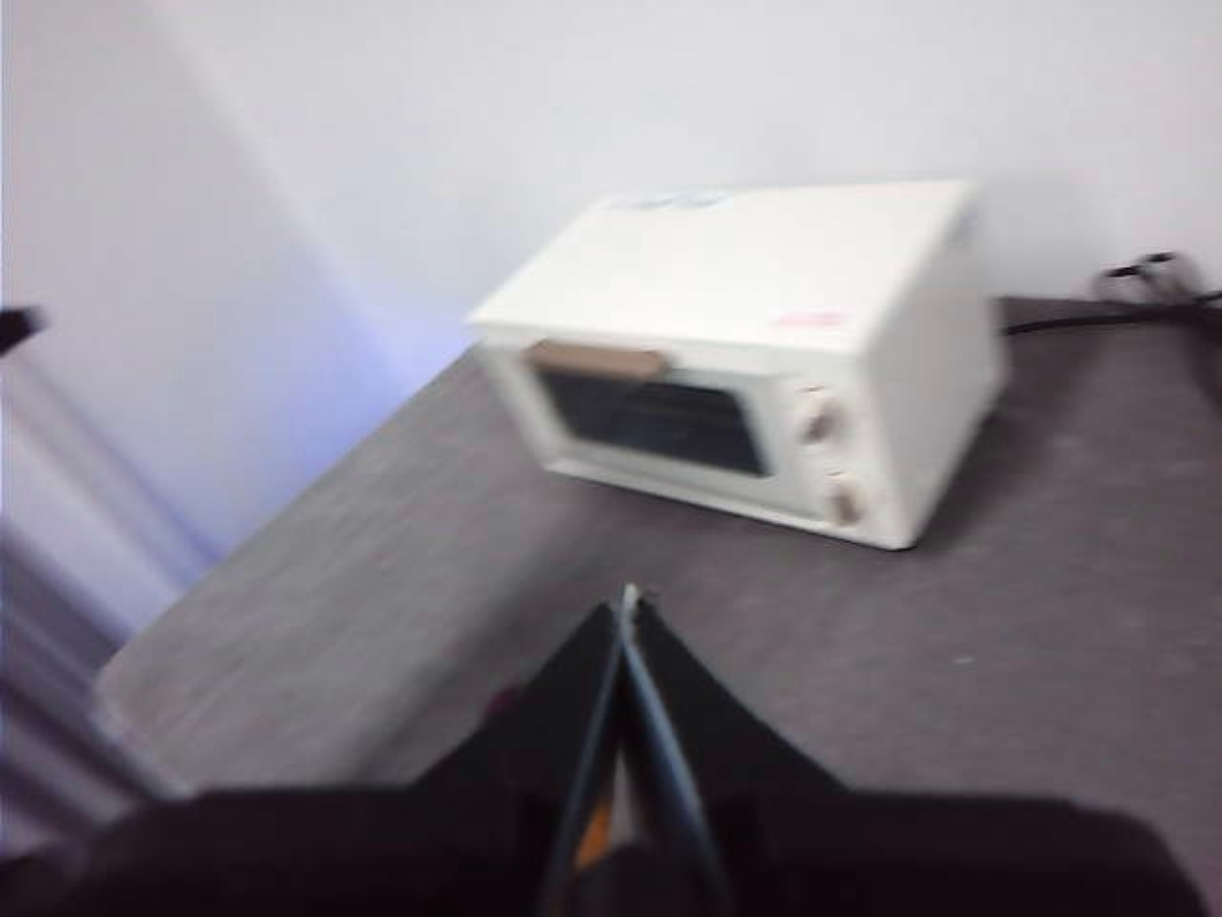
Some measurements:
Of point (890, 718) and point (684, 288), point (890, 718) is lower.
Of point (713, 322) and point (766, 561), point (766, 561) is lower.
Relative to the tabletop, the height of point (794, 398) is 0.160 m.
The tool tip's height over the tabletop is 0.403 m.
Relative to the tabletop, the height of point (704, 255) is 0.205 m.
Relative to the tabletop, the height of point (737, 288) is 0.205 m.
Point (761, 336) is 0.204 m above the tabletop.
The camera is 0.497 m above the tabletop.
